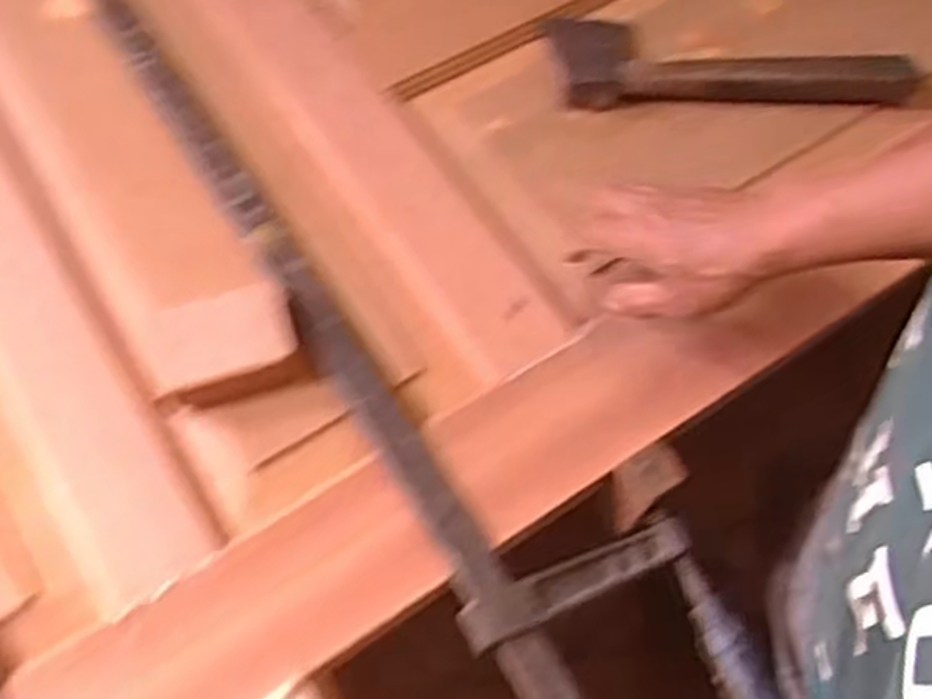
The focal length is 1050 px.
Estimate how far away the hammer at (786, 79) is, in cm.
91.7
